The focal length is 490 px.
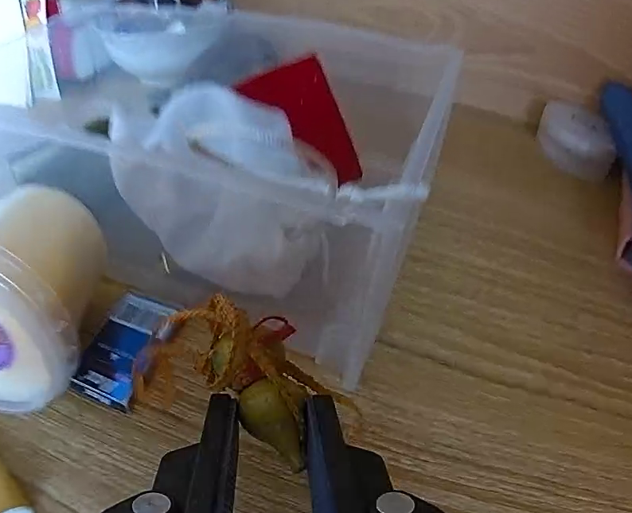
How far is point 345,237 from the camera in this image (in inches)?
5.27

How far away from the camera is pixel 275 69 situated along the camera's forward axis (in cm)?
25.5

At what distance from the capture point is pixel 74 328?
0.459 ft

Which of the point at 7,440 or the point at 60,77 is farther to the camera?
the point at 60,77

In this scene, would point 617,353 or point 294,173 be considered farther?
point 617,353

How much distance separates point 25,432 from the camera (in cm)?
14.6

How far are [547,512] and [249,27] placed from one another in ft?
0.919

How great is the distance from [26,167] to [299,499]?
16.0 centimetres

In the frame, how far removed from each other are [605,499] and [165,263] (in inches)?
7.62

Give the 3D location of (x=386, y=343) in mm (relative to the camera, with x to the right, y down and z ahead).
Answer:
(28, 35, 194)

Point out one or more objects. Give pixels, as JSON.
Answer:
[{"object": "clear plastic bin", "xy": [383, 254]}]

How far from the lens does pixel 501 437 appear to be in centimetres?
16.6

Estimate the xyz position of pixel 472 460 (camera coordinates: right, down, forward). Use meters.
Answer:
(0.057, 0.071, 0.158)

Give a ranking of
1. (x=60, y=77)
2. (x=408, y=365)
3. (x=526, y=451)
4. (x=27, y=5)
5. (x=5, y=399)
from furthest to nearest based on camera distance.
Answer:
(x=60, y=77) → (x=27, y=5) → (x=408, y=365) → (x=526, y=451) → (x=5, y=399)

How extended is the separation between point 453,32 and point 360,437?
0.305 m

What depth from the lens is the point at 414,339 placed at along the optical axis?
19.7 cm

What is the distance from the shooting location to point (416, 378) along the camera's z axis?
0.182m

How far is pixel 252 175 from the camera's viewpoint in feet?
0.452
